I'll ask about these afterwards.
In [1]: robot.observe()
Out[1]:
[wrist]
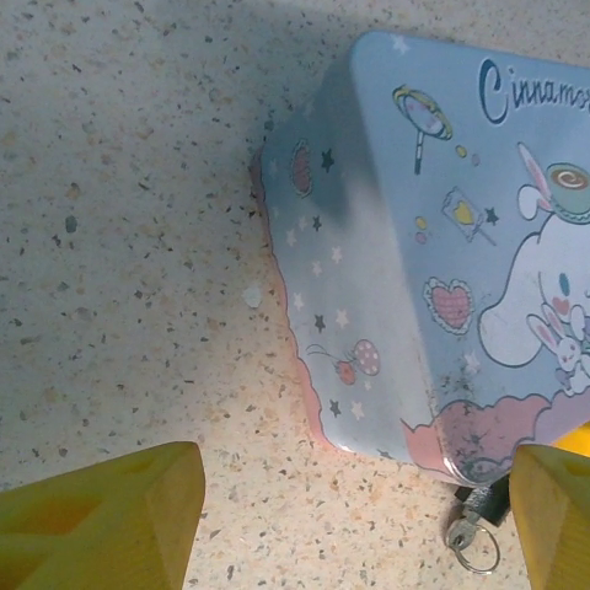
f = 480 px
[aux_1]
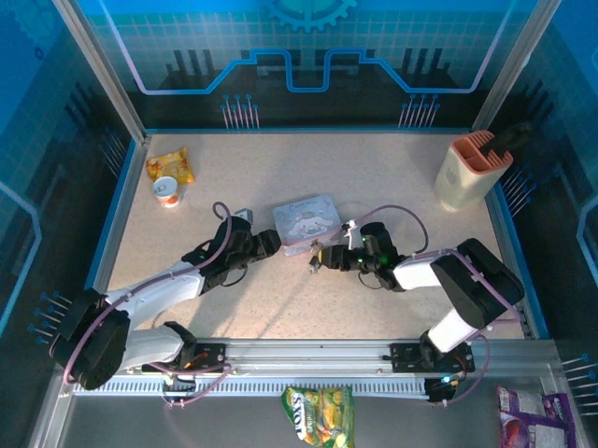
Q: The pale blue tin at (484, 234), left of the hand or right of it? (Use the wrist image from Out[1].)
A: Right
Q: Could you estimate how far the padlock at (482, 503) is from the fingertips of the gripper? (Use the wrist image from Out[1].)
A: Around 5.7 inches
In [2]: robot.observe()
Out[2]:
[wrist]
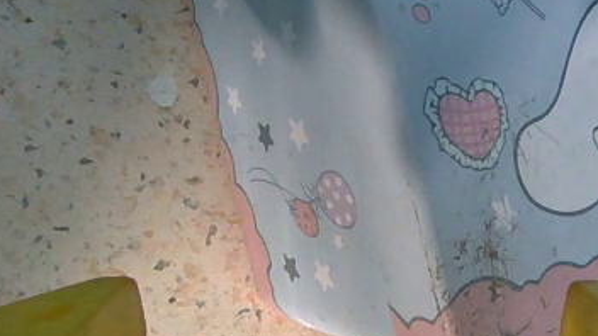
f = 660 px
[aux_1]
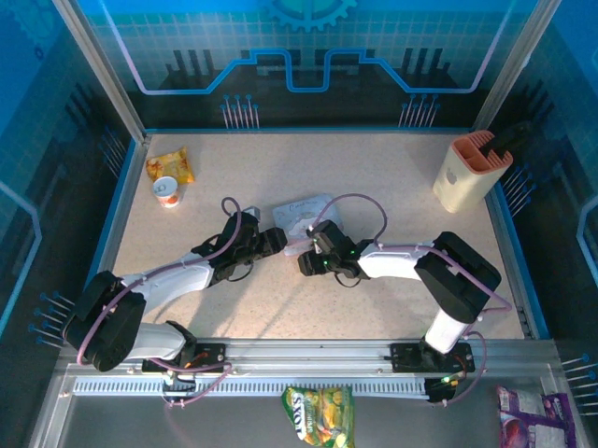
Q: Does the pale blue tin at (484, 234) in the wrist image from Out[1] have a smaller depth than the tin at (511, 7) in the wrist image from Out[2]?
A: Nope
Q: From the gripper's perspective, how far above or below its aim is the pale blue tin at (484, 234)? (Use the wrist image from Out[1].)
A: 0.9 inches up
